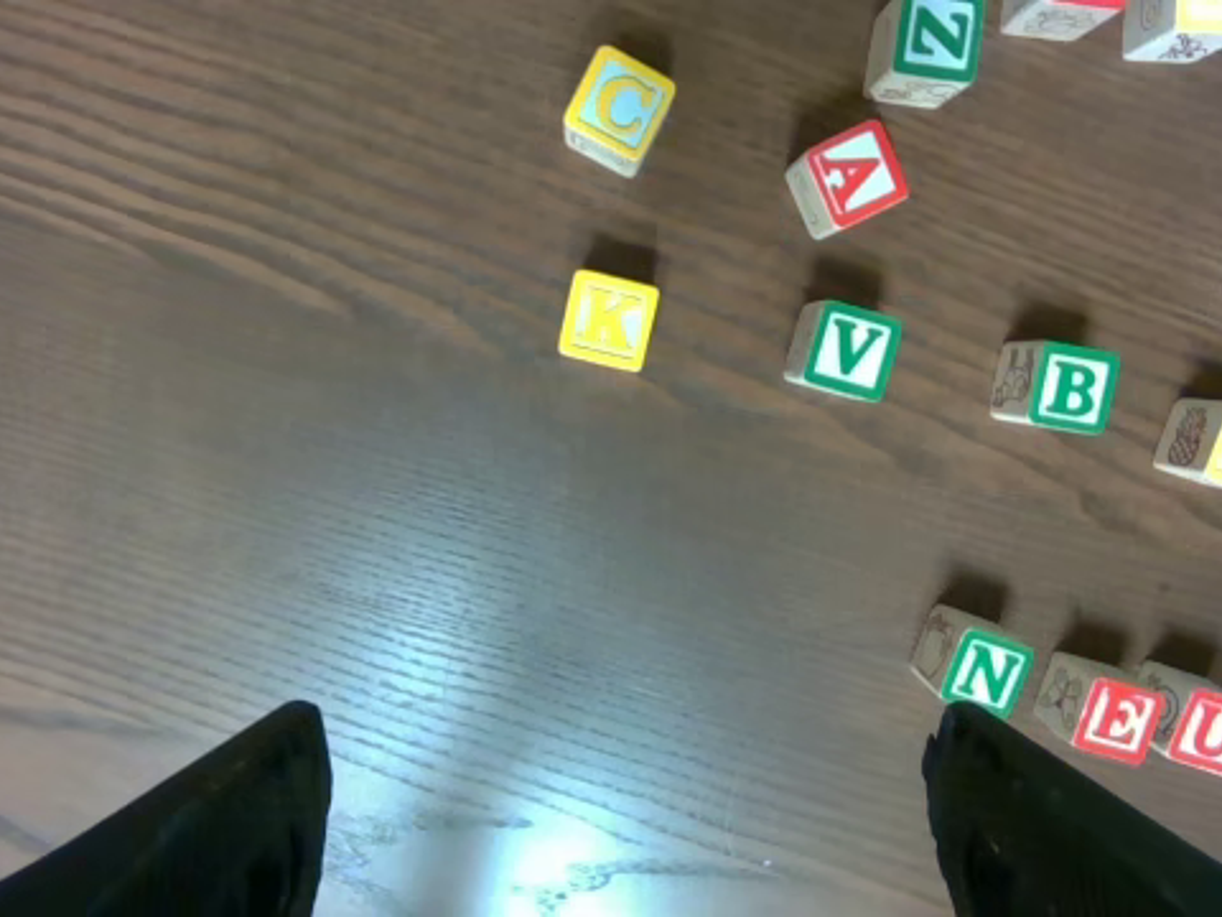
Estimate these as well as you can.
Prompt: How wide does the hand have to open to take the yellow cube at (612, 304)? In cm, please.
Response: 3.0 cm.

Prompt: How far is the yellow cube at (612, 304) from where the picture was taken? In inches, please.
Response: 11.3 in.

